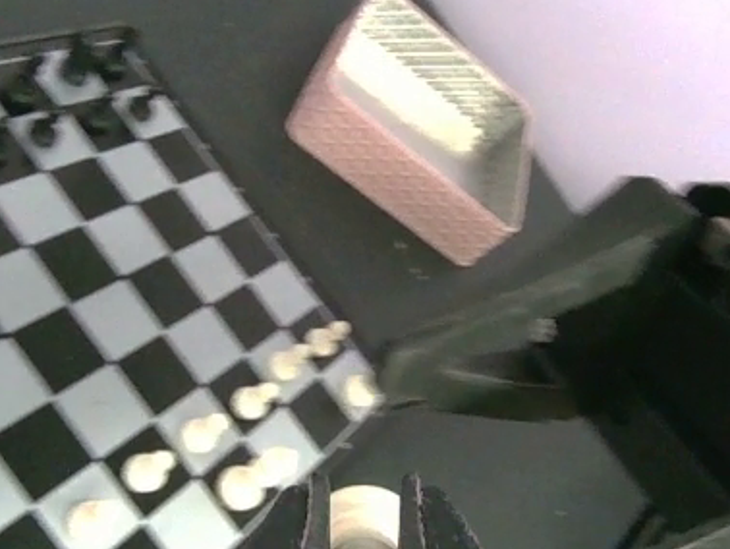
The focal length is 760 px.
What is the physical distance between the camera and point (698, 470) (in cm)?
17.3

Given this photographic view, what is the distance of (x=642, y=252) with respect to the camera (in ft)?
0.525

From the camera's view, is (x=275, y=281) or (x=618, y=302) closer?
(x=618, y=302)

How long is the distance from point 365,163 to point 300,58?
11.3 cm

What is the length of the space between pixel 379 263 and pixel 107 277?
201 millimetres

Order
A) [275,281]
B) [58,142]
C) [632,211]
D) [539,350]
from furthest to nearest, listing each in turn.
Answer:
1. [275,281]
2. [58,142]
3. [539,350]
4. [632,211]

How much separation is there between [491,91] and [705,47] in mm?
201

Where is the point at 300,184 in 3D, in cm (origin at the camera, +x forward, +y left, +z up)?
(49.7, 4.2, 5.9)

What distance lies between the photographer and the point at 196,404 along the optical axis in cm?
35.0

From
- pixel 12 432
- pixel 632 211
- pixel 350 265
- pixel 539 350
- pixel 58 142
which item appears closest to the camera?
pixel 632 211

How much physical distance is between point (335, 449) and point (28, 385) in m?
0.152

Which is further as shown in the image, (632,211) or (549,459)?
(549,459)

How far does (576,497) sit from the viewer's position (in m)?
0.511

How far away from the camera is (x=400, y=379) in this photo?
150 millimetres

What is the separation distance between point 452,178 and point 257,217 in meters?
0.224

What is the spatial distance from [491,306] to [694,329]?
0.059m

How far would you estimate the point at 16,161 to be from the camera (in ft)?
1.159

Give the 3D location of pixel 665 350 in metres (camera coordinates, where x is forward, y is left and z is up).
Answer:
(0.185, -0.073, -0.019)

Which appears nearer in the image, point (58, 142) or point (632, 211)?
point (632, 211)

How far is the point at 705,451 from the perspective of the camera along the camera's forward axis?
17.5 cm

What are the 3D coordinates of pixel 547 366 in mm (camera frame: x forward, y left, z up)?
(188, -45, -23)

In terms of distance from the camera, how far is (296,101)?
1.767ft

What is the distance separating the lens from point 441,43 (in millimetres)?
629
